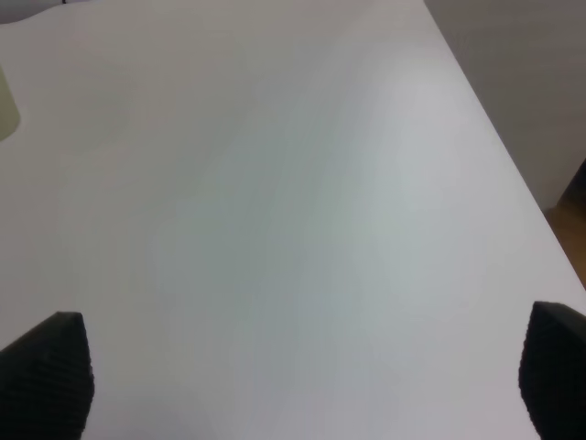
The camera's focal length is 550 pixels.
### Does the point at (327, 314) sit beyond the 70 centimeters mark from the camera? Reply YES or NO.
NO.

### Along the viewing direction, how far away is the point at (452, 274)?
38.2 centimeters.

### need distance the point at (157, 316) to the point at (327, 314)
11.1 centimeters.

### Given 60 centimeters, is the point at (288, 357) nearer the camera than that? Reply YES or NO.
YES.

